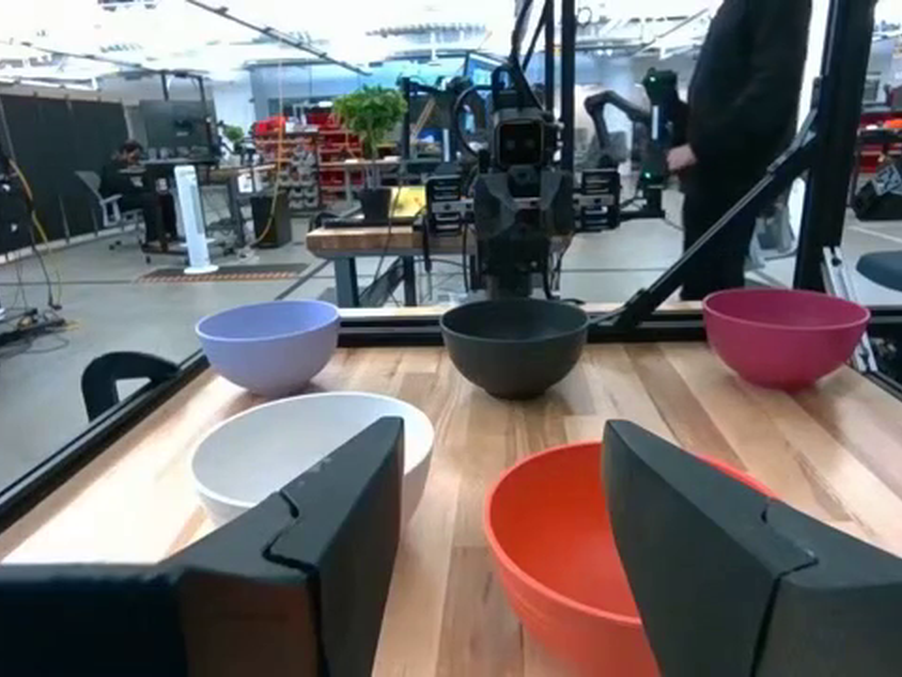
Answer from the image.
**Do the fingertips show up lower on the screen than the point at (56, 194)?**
Yep.

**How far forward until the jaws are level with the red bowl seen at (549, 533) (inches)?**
8.0 in more.

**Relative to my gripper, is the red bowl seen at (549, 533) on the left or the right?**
Pretty sure it's right.

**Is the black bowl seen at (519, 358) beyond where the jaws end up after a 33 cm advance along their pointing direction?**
Yep.

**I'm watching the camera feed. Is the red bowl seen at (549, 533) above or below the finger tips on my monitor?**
The red bowl seen at (549, 533) appears below the finger tips in the photo.

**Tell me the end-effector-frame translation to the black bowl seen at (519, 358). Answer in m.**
You'd move 0.044 m right, 0.147 m down and 0.423 m forward.

